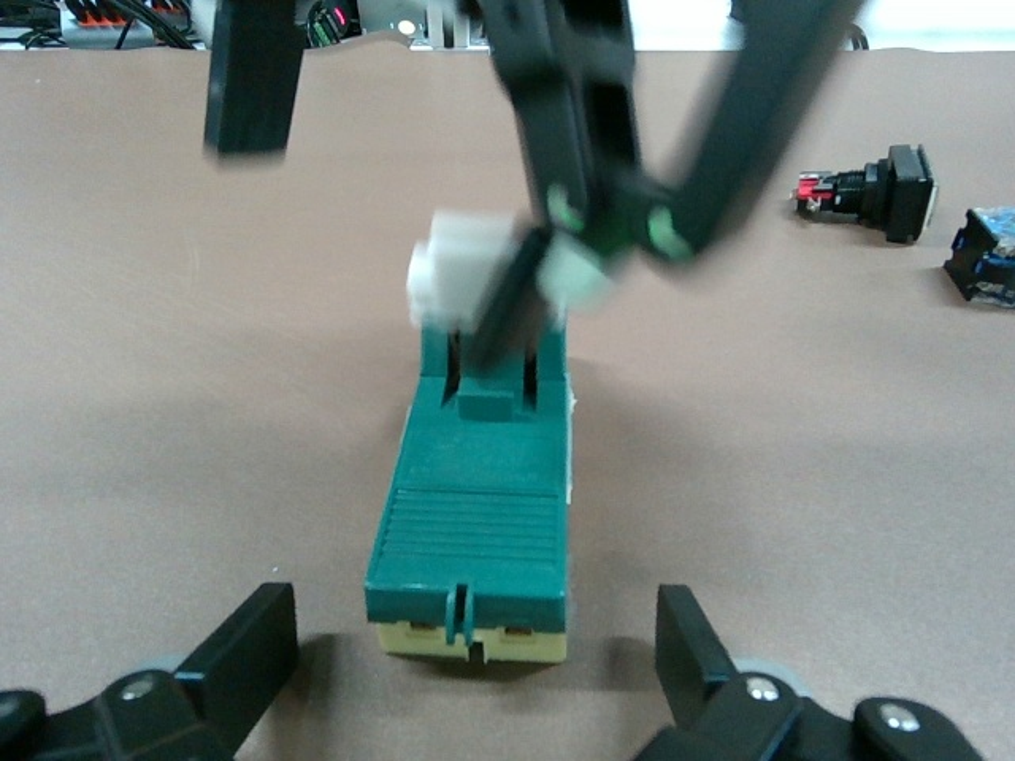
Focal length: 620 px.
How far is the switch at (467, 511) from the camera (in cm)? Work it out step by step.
True size: about 6.8 cm
Edge pixels: (463, 658), (472, 379)
Size in pixels = sqrt((472 - 463)^2 + (658 - 379)^2) = 279 px
Depth = focal length * true size / size in pixels = 620 * 6.8 / 279 = 15.1 cm
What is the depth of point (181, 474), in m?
0.19
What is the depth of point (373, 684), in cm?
14.1
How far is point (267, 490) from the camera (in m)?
0.18
